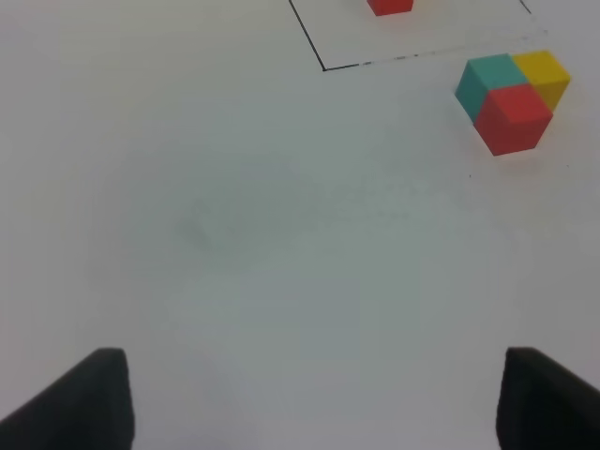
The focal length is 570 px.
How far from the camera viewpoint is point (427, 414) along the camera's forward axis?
0.315m

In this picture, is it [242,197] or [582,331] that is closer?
[582,331]

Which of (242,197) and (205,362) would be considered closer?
(205,362)

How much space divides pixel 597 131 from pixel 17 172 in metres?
0.429

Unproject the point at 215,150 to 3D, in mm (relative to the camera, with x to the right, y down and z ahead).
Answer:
(-62, -52, 419)

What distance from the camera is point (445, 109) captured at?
451 mm

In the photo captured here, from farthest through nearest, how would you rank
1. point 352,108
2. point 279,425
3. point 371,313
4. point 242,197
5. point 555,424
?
1. point 352,108
2. point 242,197
3. point 371,313
4. point 279,425
5. point 555,424

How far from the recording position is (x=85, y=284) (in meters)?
0.353

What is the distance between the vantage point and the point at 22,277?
0.355 m

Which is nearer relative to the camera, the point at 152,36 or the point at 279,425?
the point at 279,425

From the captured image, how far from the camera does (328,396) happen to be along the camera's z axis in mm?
319

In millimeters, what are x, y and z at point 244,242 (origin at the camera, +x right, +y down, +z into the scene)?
(-36, 14, 375)

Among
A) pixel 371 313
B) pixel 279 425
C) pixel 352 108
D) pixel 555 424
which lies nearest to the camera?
pixel 555 424

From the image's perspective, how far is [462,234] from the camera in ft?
1.260

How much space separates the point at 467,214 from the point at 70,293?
0.863ft

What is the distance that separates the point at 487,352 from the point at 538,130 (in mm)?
173

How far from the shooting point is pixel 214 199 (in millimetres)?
394

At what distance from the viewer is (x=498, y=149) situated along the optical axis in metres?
0.423

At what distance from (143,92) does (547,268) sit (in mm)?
321

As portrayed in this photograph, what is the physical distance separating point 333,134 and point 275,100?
56 millimetres

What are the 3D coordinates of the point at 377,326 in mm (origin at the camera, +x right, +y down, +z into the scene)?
(47, 63, 344)

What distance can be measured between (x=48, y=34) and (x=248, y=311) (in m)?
0.312

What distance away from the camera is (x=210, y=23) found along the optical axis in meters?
0.502
